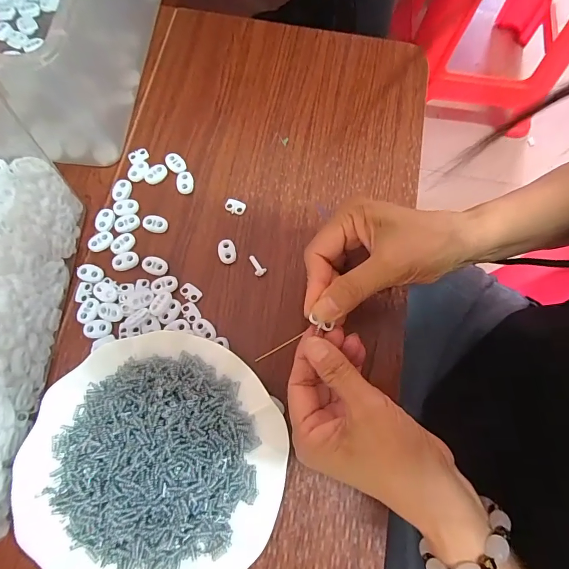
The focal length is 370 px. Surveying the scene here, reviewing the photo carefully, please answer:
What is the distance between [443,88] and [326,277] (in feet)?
2.821

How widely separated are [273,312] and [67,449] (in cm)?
18.5

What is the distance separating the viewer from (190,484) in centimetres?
26.5

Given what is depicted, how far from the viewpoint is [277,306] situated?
1.062 feet

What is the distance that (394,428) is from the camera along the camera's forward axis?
8.10 inches

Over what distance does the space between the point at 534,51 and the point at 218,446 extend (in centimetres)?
134.4

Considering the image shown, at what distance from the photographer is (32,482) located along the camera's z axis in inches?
10.51

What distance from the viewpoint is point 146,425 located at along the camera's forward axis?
0.893 ft

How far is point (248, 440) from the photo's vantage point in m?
0.278

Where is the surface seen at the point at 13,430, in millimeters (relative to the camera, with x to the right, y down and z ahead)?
(-196, 106, 268)

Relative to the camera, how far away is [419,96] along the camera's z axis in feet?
1.254

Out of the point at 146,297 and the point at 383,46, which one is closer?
the point at 146,297

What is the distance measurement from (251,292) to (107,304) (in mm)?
123

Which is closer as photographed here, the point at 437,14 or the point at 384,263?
the point at 384,263

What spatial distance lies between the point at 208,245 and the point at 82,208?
11.9 centimetres

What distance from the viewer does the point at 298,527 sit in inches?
11.00

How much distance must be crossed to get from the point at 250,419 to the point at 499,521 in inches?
6.61

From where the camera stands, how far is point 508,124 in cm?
96.9

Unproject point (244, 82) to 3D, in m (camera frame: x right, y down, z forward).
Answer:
(-0.043, -0.215, 0.391)

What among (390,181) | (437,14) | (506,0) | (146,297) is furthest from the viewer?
(506,0)

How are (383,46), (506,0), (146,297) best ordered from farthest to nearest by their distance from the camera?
(506,0) > (383,46) > (146,297)

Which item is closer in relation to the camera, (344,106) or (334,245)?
(334,245)

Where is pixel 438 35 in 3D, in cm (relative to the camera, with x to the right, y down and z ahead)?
(34.5, -55.8, 82.3)
